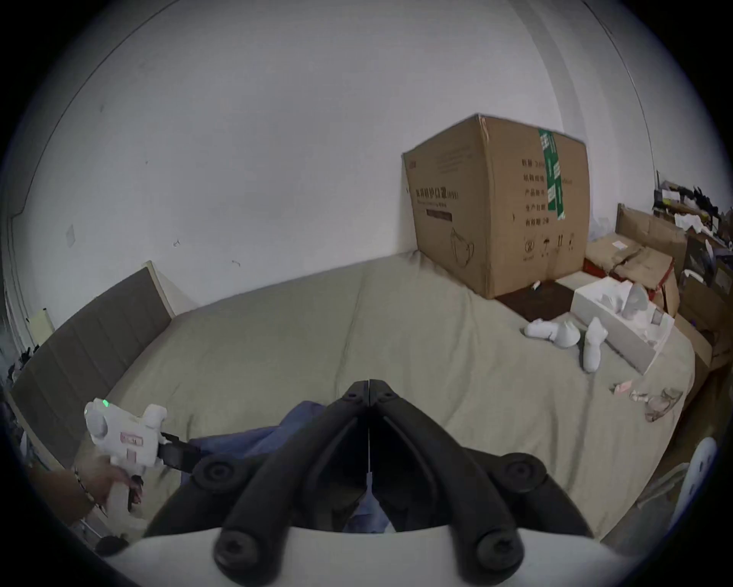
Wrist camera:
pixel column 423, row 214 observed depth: 891 mm
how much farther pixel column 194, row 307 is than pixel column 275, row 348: 491 mm
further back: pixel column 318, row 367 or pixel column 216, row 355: pixel column 216, row 355
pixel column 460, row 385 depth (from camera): 331 mm
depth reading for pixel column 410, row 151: 804 mm
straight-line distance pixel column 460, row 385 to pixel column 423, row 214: 759 mm
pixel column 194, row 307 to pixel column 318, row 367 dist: 1090 mm
